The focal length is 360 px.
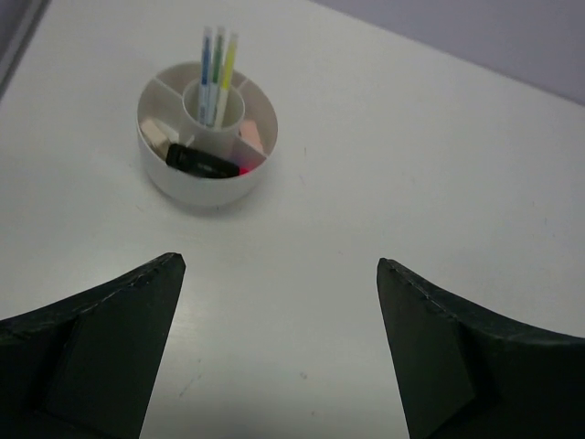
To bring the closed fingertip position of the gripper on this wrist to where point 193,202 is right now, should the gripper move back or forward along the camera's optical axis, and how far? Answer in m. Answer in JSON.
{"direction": "forward", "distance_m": 0.249}

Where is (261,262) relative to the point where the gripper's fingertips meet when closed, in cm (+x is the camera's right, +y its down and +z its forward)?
(-3.1, 3.1, 28.8)

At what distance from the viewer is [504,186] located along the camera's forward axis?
625 mm

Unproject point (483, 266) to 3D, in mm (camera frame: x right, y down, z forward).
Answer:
(292, 67, 548)

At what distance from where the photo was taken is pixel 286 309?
0.428m

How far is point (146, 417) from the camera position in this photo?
0.348 meters

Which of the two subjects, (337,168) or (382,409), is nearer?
(382,409)

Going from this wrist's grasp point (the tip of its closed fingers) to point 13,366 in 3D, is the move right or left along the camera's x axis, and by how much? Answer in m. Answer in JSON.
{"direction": "left", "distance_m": 0.042}

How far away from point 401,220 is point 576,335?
0.342 meters

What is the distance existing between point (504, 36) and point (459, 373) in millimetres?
799

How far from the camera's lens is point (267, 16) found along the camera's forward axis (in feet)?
1.901

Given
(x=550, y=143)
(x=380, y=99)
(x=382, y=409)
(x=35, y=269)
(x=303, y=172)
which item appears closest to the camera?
(x=35, y=269)

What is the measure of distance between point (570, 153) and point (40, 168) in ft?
2.988

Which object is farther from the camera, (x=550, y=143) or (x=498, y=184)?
(x=550, y=143)

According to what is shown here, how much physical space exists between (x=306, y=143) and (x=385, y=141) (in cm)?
13.7

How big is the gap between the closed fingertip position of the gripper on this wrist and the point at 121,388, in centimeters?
7.2

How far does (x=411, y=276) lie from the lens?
0.116 m

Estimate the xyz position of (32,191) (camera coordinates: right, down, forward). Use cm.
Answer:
(-28.0, -3.4, 38.2)

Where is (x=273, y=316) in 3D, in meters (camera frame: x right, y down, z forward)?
(-0.022, 0.110, 0.421)

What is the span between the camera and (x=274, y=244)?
451mm

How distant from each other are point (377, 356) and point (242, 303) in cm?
18.1

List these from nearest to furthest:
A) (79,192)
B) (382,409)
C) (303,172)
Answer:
(79,192) → (382,409) → (303,172)

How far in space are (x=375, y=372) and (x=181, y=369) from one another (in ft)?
0.750

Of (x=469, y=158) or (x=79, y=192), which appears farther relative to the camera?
(x=469, y=158)

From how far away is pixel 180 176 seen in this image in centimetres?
34.7

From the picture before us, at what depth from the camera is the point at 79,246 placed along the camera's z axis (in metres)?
0.379

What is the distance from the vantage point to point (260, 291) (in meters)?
0.426
